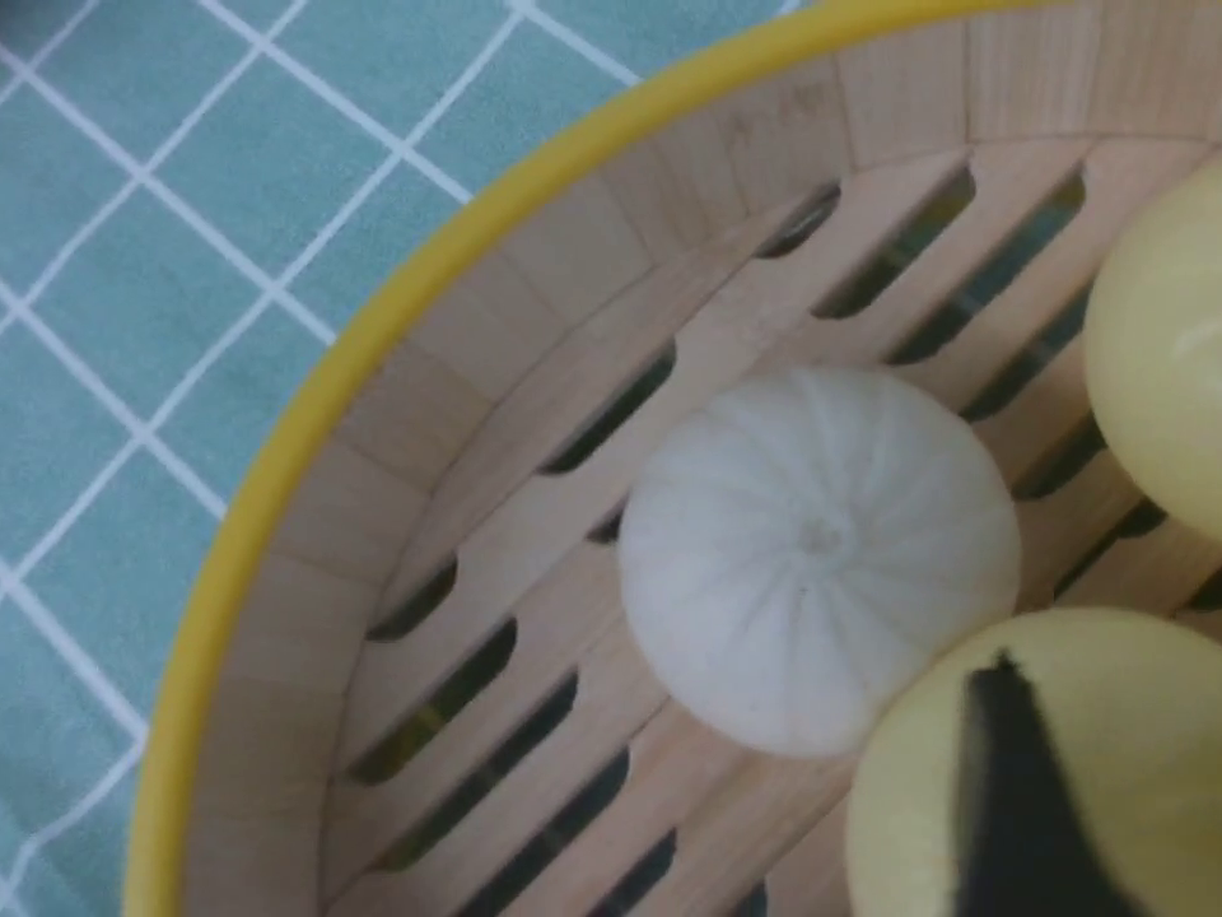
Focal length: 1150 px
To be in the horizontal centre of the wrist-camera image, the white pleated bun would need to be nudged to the left.
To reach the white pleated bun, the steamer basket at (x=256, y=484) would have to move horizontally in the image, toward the right.
